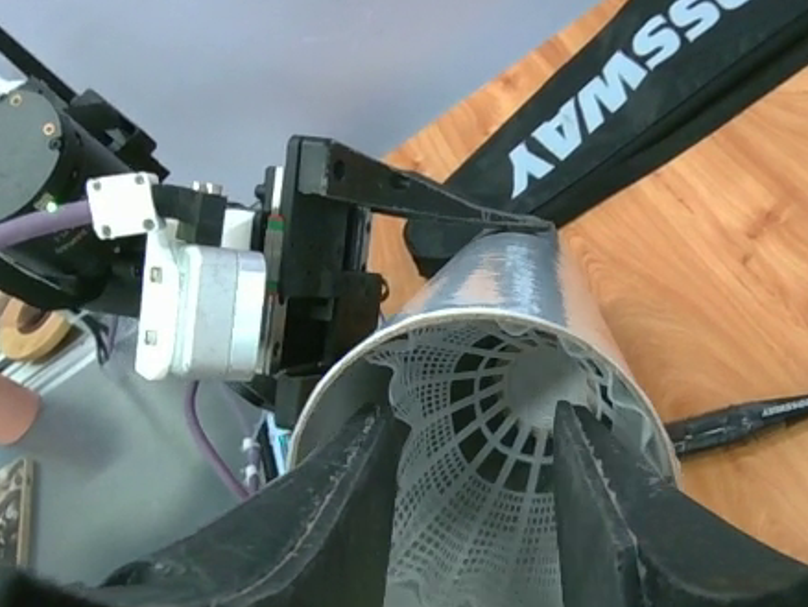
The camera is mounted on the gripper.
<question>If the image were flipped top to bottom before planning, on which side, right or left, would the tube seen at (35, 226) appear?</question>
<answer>left</answer>
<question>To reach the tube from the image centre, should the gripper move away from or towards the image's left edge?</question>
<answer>towards</answer>
